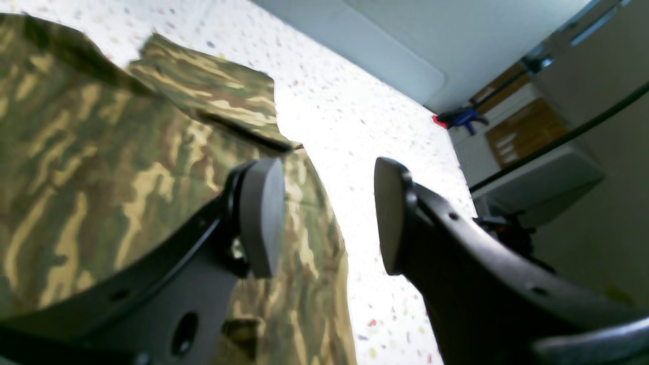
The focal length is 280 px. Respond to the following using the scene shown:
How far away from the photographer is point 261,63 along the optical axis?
503 mm

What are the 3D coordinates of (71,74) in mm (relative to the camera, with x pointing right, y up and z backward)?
(-266, 114, -288)

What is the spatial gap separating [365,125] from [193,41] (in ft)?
1.15

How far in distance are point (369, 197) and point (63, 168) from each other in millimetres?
389

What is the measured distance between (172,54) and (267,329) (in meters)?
0.37

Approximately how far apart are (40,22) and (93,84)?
0.279 feet

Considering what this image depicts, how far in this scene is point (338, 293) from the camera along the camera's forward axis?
1.113ft

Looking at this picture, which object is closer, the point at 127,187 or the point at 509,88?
the point at 127,187

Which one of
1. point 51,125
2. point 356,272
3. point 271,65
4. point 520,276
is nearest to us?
point 520,276

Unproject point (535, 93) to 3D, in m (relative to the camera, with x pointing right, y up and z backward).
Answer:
(1.251, 0.534, -1.640)

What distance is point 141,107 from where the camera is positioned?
308 millimetres

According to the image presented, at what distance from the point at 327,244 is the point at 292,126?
206mm

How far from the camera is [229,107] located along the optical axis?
15.55 inches

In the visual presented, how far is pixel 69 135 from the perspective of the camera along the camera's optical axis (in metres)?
0.26

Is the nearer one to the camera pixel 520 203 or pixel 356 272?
pixel 356 272

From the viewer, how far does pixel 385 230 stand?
0.10 meters

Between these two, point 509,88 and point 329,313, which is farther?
point 509,88

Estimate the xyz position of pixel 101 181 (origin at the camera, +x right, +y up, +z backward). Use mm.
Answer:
(-204, 1, -252)

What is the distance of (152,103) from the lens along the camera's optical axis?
317 millimetres

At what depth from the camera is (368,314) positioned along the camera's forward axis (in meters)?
0.35

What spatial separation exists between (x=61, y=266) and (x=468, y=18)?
0.79m

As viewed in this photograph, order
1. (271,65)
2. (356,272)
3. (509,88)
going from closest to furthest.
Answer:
1. (356,272)
2. (271,65)
3. (509,88)

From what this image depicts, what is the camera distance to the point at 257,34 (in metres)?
0.54
